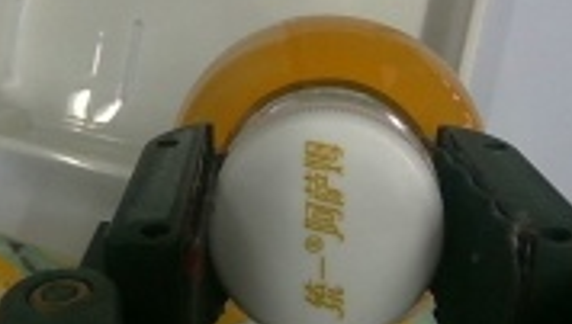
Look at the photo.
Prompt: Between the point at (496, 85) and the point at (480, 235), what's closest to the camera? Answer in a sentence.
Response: Between the point at (496, 85) and the point at (480, 235), the one that comes first in depth is the point at (480, 235).

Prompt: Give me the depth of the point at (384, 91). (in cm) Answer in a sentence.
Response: The point at (384, 91) is at a depth of 11.3 cm.

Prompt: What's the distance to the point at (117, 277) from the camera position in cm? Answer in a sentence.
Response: The camera is separated from the point at (117, 277) by 7.6 cm.

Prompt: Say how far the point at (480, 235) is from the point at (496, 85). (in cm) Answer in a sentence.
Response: The distance of the point at (480, 235) from the point at (496, 85) is about 21.8 cm.

